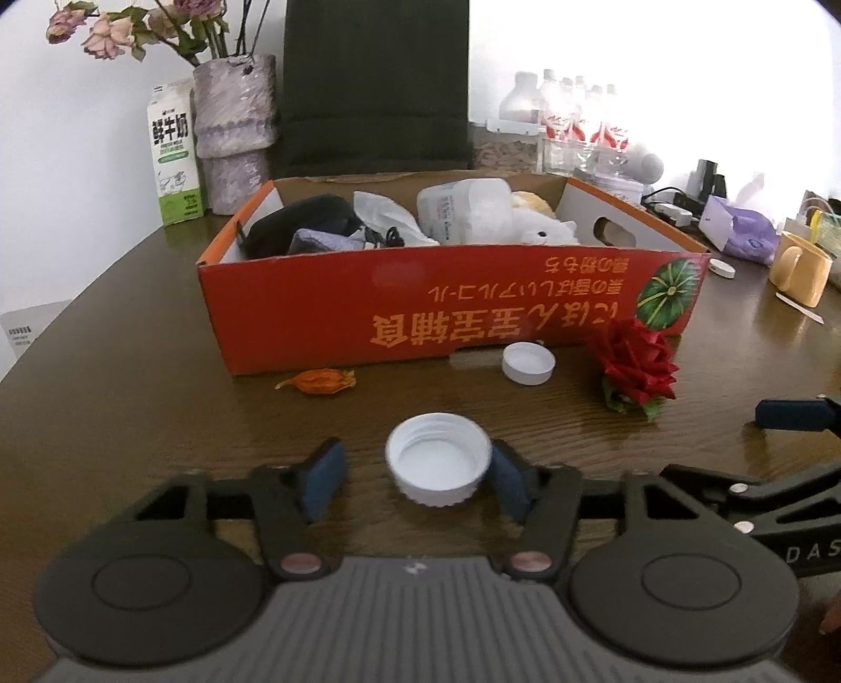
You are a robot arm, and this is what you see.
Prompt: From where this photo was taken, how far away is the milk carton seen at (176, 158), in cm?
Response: 46.1 cm

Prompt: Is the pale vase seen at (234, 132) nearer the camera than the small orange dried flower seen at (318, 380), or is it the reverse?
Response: the small orange dried flower

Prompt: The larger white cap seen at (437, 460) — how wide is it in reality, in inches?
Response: 1.6 in

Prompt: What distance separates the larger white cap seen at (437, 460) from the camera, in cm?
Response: 15.0 cm

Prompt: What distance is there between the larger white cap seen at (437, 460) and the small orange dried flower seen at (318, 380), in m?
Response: 0.081 m

